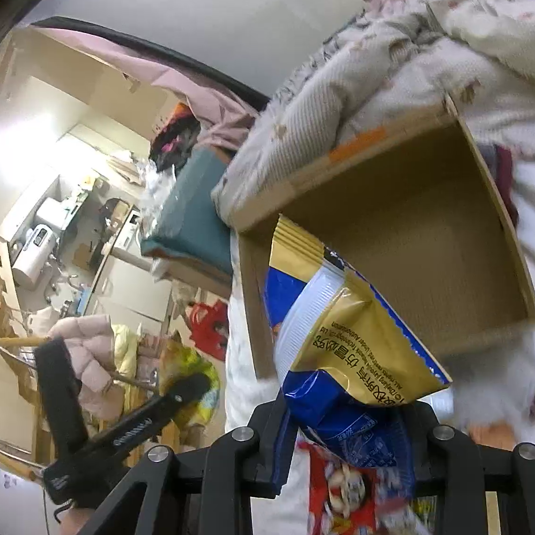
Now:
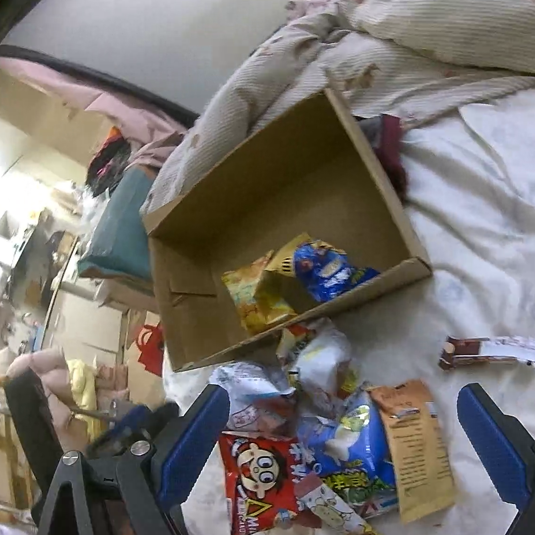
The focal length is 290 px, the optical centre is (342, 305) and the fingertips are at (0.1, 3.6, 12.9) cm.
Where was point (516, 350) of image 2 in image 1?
out of view
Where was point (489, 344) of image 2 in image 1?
out of view
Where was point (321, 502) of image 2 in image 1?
[401, 524]
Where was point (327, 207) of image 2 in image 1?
[433, 233]
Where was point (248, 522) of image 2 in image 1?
out of view
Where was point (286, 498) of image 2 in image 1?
[366, 517]
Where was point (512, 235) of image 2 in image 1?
out of view
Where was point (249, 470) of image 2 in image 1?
[340, 490]
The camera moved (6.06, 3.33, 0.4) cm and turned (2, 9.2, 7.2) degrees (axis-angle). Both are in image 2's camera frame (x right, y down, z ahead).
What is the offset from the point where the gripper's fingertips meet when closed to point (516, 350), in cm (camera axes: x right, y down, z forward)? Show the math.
In image 1: out of view, so can't triangulate
Depth ≈ 17.1 cm
Right of the camera ≈ 11.9 cm
Down from the camera ≈ 3.1 cm
From the fingertips = (right, down, depth) - fingertips = (11.9, 3.1, 17.1) - (0.1, 3.6, 12.9) = (11.8, -0.5, 4.2) cm
Would closing now pinch that exact spot? no
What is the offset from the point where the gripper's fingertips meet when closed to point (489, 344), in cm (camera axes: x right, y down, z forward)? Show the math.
In image 1: out of view, so can't triangulate
Depth ≈ 18.8 cm
Right of the camera ≈ 10.6 cm
Down from the camera ≈ 2.8 cm
From the fingertips = (right, down, depth) - fingertips = (10.6, 2.8, 18.8) - (0.1, 3.6, 12.9) = (10.5, -0.8, 5.9) cm
Would closing now pinch that exact spot? no
